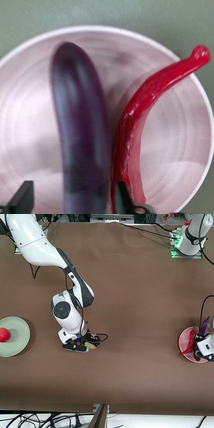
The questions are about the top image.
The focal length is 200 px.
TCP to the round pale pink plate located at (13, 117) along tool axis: 0.4 in.
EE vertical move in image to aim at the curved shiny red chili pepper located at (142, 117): Up.
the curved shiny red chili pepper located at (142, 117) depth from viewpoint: 6.2 in.
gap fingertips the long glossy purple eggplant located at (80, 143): 2.0 in.
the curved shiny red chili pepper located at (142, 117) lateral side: Right.
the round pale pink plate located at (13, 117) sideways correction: Left 2.1 in.
